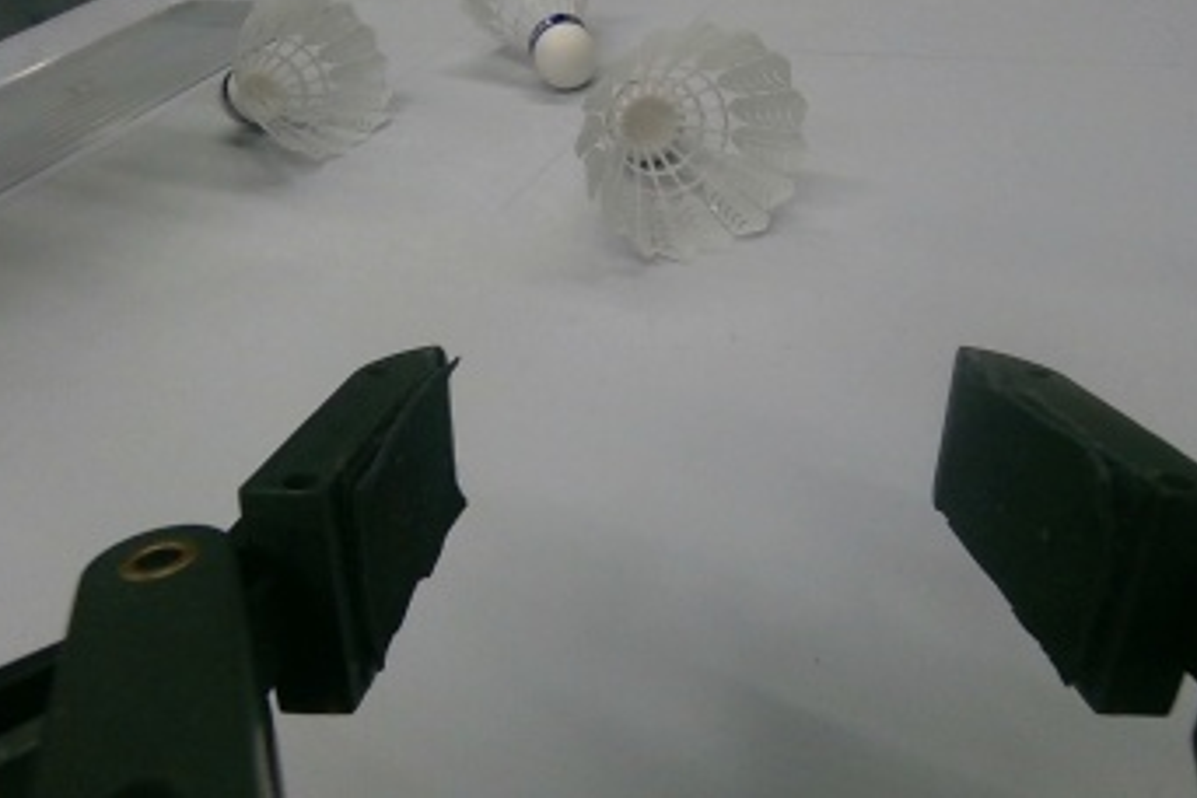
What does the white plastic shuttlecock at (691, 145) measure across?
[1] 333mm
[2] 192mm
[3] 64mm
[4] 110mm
[3] 64mm
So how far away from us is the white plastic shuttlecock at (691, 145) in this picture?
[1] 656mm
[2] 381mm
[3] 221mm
[3] 221mm
